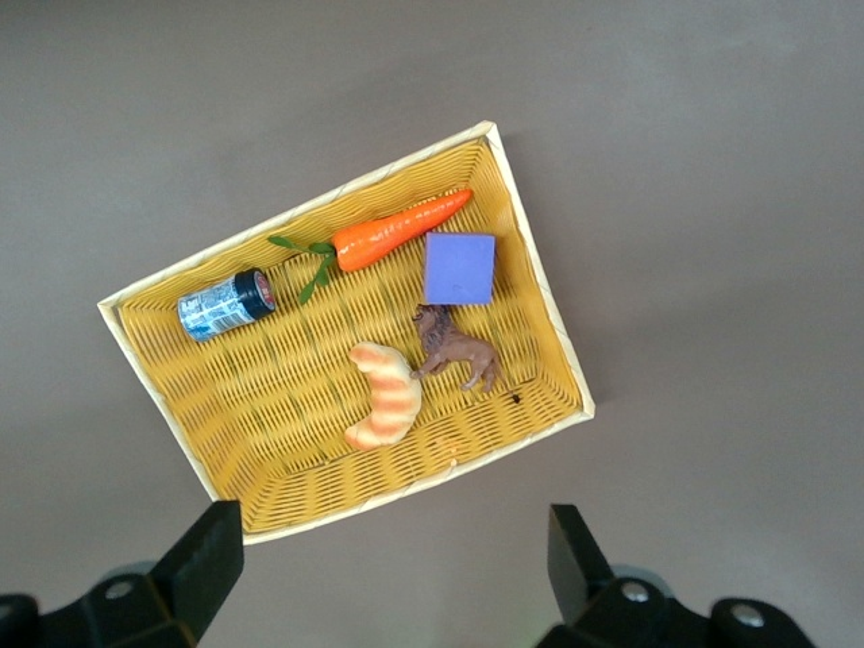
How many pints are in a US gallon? 8 pints
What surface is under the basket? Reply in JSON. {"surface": "plain, smooth surface", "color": "gray"}
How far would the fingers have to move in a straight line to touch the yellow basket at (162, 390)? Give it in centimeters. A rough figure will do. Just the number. 42
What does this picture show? A yellow wicker basket on a gray surface holds a carrot, a purple block, a toy lion, a croissant and a small blue container, with black gripper fingers at the bottom edge.
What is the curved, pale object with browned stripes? A toy croissant
